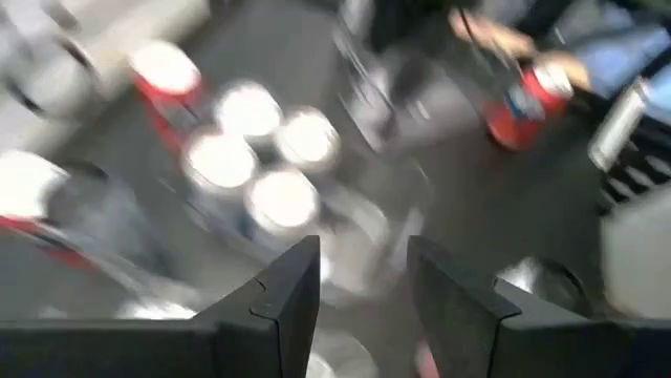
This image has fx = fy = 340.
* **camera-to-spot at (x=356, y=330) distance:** 394 millimeters.
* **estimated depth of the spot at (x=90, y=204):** 251 millimeters.
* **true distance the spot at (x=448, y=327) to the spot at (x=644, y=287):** 545 millimeters.
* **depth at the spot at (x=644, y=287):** 452 millimeters.
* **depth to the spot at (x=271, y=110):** 363 millimeters.
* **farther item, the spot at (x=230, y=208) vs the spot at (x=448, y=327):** The spot at (x=230, y=208).
